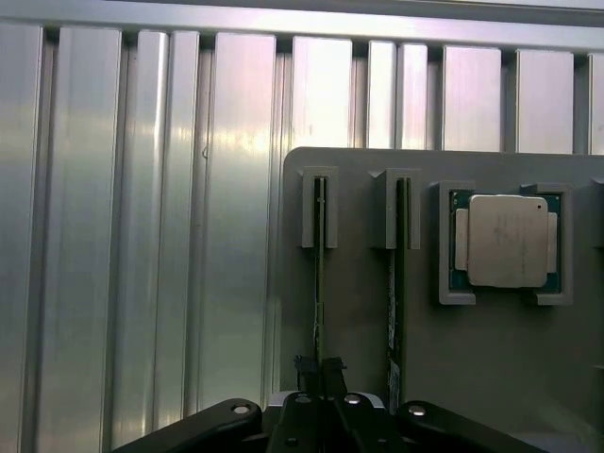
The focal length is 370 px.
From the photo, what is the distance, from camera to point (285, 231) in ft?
0.609

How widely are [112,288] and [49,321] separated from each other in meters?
0.035

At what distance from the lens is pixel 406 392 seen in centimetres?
17.9

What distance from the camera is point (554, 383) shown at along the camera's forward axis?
18.4 centimetres

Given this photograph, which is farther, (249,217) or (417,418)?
(249,217)

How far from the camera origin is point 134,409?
0.185 meters

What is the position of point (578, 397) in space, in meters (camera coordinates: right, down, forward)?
(0.139, 0.084, 0.184)

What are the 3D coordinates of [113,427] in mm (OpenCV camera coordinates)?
(-94, 98, 184)

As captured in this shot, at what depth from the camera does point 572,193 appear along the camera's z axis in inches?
6.95

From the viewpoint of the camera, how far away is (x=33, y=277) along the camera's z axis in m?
0.184

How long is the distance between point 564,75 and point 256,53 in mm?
165

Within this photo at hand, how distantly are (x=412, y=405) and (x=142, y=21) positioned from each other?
0.695ft

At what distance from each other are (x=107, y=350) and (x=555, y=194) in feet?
0.764

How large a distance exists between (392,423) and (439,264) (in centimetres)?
9.7

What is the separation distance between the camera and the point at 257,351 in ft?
0.613

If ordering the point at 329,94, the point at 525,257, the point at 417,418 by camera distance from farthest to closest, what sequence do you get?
the point at 329,94
the point at 525,257
the point at 417,418

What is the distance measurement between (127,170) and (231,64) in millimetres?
76

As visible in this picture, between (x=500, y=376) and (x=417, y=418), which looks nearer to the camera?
(x=417, y=418)

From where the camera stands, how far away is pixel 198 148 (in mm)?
190

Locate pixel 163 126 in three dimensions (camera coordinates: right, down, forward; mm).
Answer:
(-70, -53, 190)

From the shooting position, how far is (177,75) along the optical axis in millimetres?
190

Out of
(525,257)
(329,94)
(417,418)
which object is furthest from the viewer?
(329,94)
